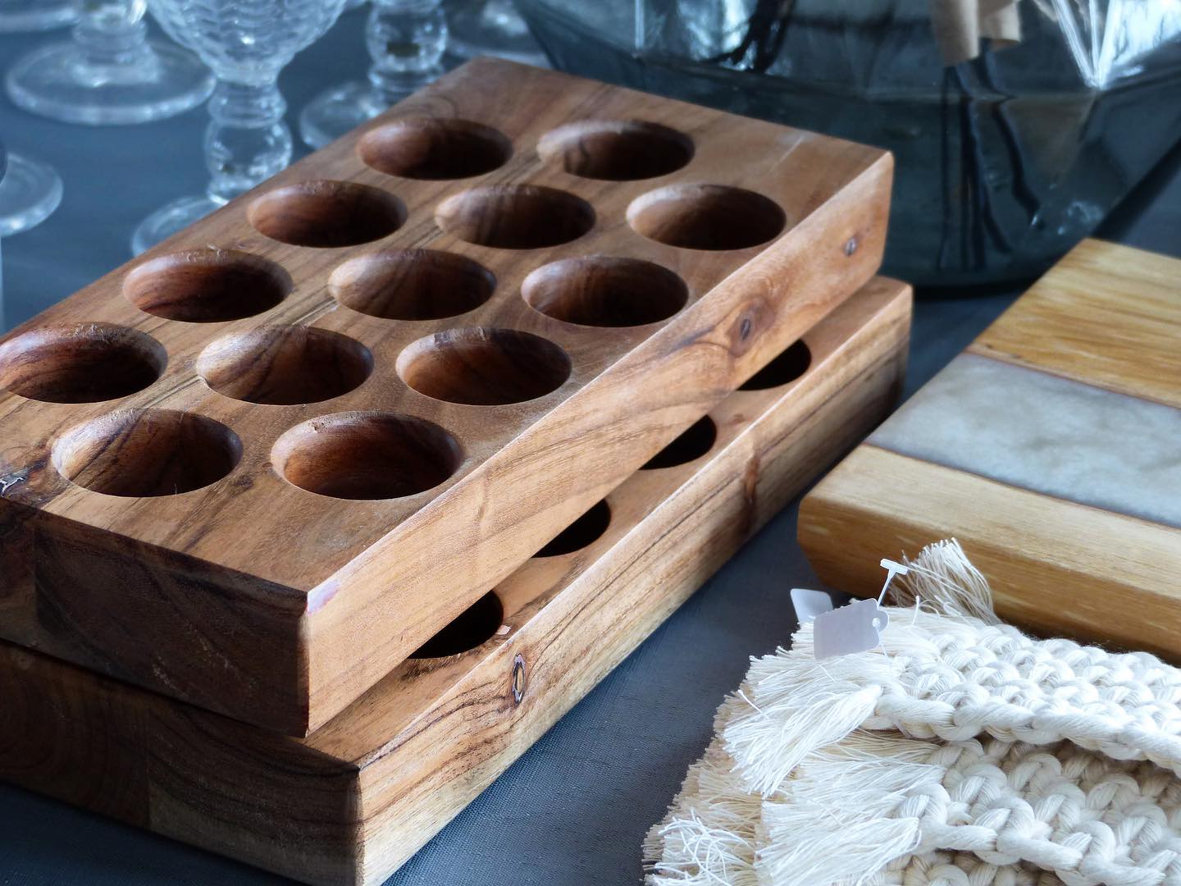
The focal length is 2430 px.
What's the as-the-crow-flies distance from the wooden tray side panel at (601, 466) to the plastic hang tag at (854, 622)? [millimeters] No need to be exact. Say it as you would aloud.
seventy-seven millimetres
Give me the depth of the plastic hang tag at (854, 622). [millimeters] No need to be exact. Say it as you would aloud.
five hundred seventy-two millimetres
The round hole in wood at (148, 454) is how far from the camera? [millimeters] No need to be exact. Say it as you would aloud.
five hundred seventy-eight millimetres
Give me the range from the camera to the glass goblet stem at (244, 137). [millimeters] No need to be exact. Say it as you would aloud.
eight hundred eleven millimetres
